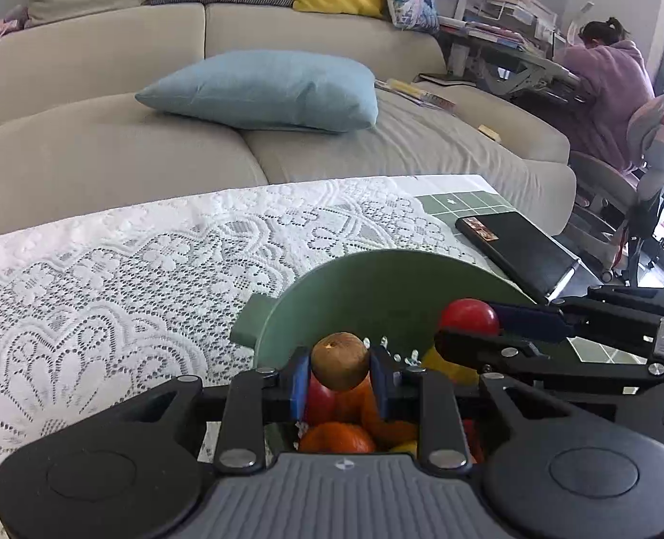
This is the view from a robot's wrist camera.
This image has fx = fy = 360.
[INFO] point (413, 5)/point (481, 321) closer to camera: point (481, 321)
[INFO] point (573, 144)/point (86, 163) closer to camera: point (86, 163)
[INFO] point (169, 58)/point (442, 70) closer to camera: point (169, 58)
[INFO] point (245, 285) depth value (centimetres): 30.9
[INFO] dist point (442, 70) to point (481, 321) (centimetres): 149.3
